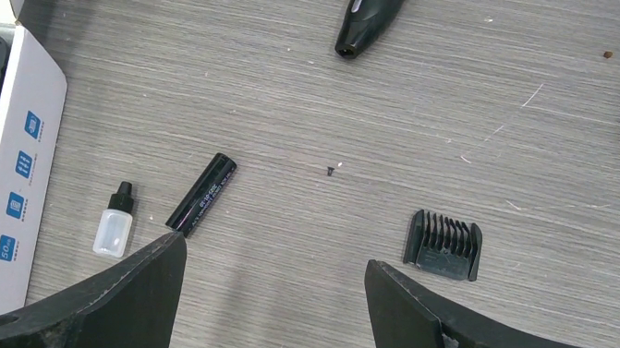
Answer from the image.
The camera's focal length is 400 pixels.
To give the small black comb guard seen at x=444, y=244 more sideways clearance from the tiny bottle seen at x=115, y=225, which way should the small black comb guard seen at x=444, y=244 be slid in the image, right or left? right
Quick one: tapping the tiny bottle seen at x=115, y=225 to move it farther from the small black comb guard seen at x=444, y=244. left or right side, as seen in the image? right
